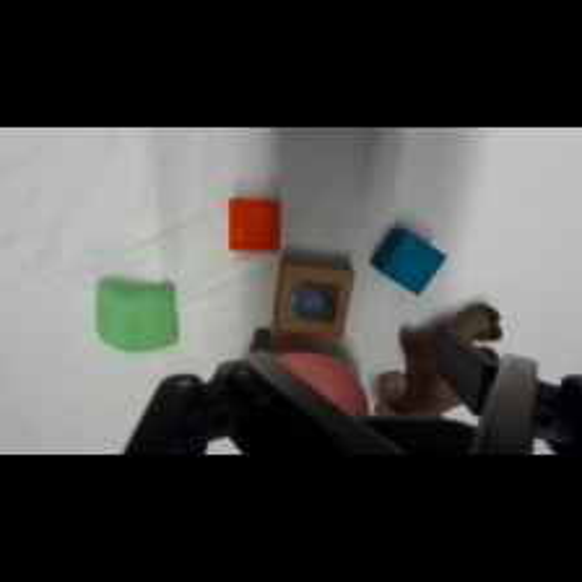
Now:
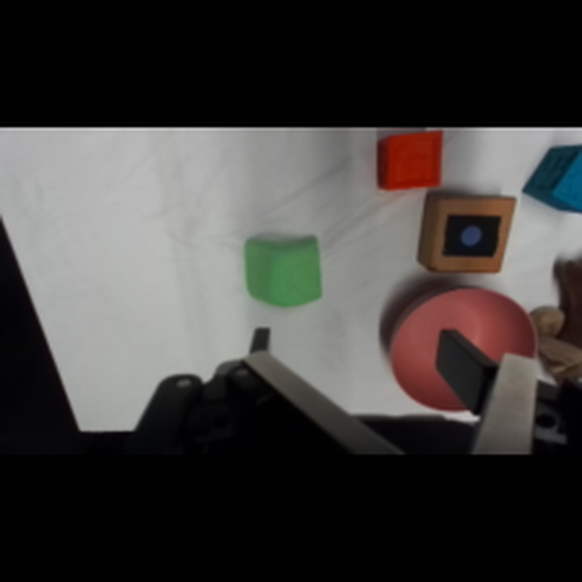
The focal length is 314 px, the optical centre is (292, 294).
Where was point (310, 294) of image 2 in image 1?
[163, 341]
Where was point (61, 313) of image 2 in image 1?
out of view
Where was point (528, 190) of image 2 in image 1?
[374, 263]
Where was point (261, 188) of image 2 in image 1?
[116, 229]
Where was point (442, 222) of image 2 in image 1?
[287, 285]
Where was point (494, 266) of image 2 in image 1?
[336, 331]
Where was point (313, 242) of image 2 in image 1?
[169, 289]
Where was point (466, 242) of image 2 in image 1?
[309, 307]
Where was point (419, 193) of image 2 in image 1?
[275, 253]
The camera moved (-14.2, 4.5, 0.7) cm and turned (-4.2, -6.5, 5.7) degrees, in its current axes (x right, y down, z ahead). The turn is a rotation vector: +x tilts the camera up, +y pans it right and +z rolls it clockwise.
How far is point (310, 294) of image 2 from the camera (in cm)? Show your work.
In image 1: (163, 341)
Lens distortion: small
Without the rotation = (163, 341) rotated by (4.2, 6.5, -5.7) degrees = (208, 327)
Parallax in x = 208 − 310 = -102 px
Pixels from centre = 208 − 292 = -84 px
Depth = (focal length × move right − pixels from centre × move ahead) ÷ parallax = (314 × (-14.2) − (-84) × 0.7) ÷ (-102) = (-4458.8 − (-58.8)) ÷ (-102) = -4400 ÷ (-102) = 43.1 cm
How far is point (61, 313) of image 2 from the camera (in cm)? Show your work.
In image 1: out of view, so can't triangulate
Depth by eye ≈ 46.8 cm
